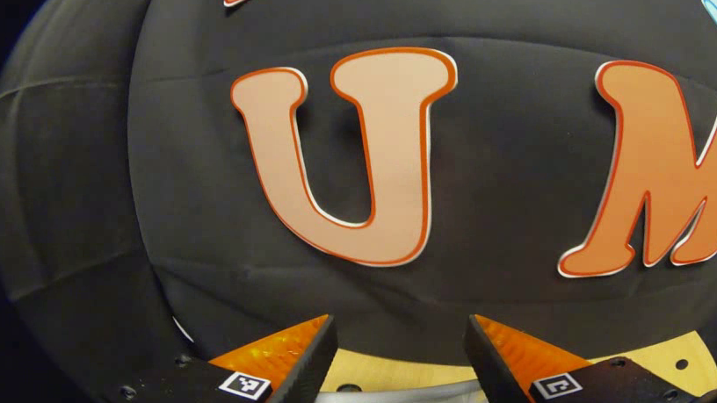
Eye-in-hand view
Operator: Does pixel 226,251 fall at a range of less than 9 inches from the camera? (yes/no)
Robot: no
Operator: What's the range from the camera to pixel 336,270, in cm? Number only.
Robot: 45.4
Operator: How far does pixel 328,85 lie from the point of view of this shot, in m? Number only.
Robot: 0.341
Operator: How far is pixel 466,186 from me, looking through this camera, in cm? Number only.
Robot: 32.2
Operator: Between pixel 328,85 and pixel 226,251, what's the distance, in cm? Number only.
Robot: 41.3
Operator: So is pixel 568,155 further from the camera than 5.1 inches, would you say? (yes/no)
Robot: yes
